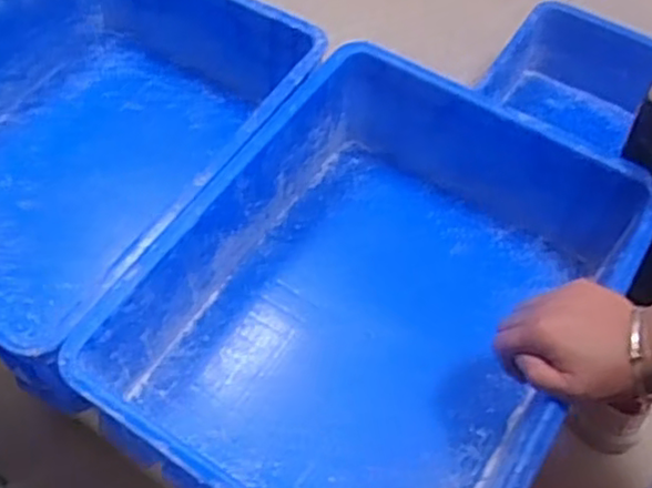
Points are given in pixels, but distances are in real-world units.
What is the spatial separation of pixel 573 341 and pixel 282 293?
286mm

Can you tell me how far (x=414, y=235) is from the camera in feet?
2.531

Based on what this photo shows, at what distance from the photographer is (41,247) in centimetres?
74.2

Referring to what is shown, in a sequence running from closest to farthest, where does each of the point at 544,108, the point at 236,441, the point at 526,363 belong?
1. the point at 526,363
2. the point at 236,441
3. the point at 544,108

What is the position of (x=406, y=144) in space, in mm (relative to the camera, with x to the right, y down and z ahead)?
(84, -104, 797)

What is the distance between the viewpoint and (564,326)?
549 millimetres

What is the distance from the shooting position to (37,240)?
2.449 feet

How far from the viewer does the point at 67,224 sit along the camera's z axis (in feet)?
2.489

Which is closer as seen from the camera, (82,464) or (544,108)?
(82,464)

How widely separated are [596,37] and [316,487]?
34.12 inches

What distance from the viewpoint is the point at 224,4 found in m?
0.777

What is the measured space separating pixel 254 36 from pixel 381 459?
44.5 cm

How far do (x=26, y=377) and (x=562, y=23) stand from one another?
0.935 m

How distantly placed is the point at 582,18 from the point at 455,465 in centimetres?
77.6

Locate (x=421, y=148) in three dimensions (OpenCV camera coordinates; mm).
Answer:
(99, -100, 789)

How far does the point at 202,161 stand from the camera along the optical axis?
812 mm

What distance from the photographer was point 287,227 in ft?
2.514

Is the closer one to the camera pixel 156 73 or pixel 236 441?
pixel 236 441

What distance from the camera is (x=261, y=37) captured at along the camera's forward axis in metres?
0.786

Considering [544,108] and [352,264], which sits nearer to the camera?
[352,264]

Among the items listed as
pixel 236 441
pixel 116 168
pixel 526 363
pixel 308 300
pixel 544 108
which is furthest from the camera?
pixel 544 108

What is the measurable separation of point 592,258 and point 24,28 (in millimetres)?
637

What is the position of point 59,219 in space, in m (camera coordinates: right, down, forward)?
(-0.275, -0.026, 0.762)
